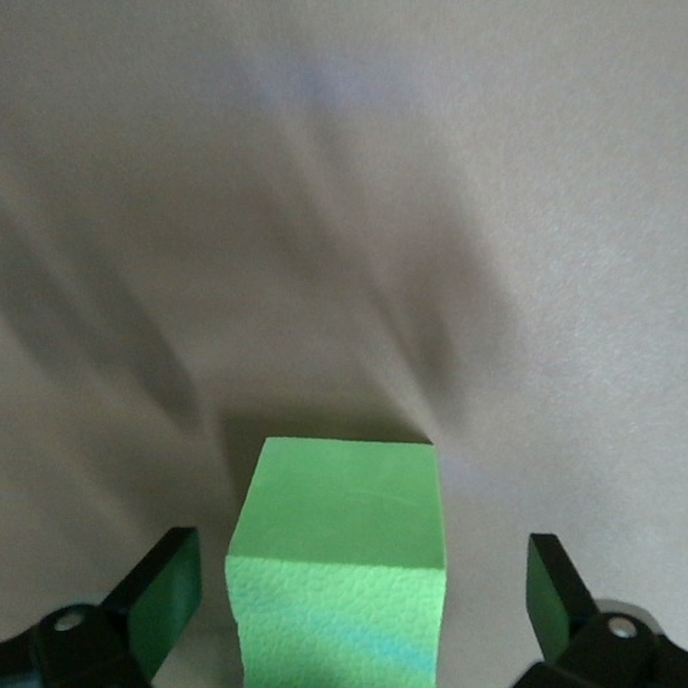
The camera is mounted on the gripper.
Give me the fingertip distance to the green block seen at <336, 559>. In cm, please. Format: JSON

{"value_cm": 2.9}

